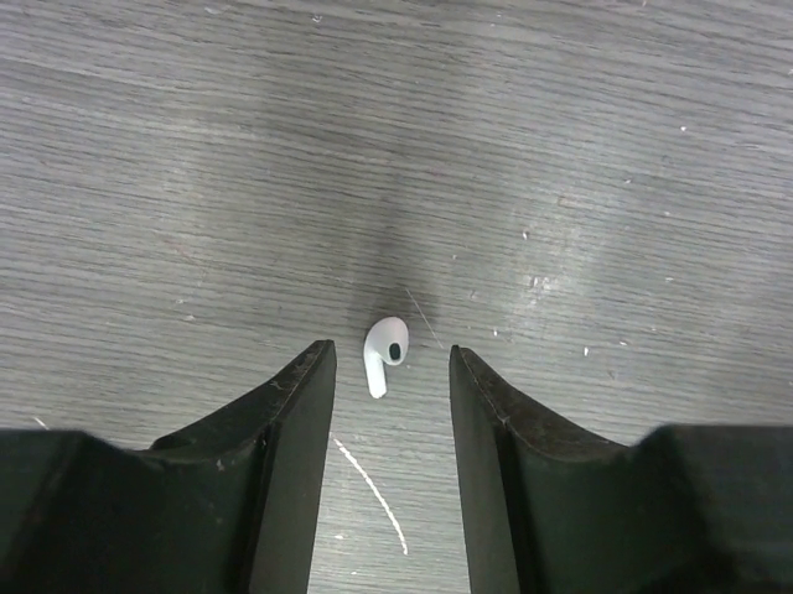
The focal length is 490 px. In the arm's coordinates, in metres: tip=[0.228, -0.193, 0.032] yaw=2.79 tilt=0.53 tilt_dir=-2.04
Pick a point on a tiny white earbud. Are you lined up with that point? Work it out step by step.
Tiny white earbud: pixel (387, 339)
Where the gripper would land: (387, 340)
Error right in the image ≈ 0.000 m
Error up in the image ≈ -0.001 m
Image right, in the arm's axes = (cos(yaw), sin(yaw)) = (cos(2.79), sin(2.79)) = (-0.939, 0.344)
Image up, in the arm's axes = (-sin(yaw), cos(yaw)) = (-0.344, -0.939)
Move = error right * image right + error up * image up = 0.000 * (-0.939, 0.344) + (-0.001) * (-0.344, -0.939) = (0.000, 0.001) m
New position = tip + move = (0.228, -0.193) + (0.000, 0.001) = (0.228, -0.192) m
Length of the move = sqrt(0.000^2 + 0.001^2) = 0.001 m
Lined up (within 0.02 m)? 0.001 < 0.02, so yes
